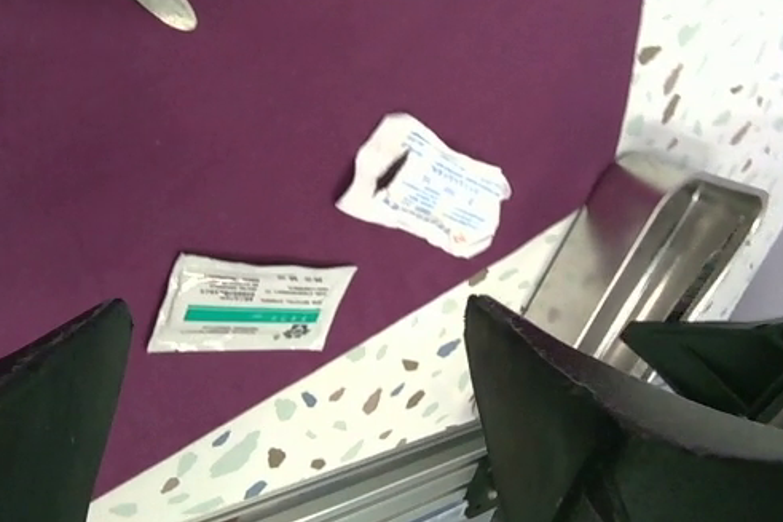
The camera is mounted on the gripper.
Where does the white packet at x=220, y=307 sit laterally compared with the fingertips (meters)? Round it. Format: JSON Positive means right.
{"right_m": -0.04}
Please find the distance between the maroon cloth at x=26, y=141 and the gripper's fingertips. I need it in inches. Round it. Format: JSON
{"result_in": 4}
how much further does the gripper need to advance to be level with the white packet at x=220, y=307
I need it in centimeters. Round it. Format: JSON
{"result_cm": 6}
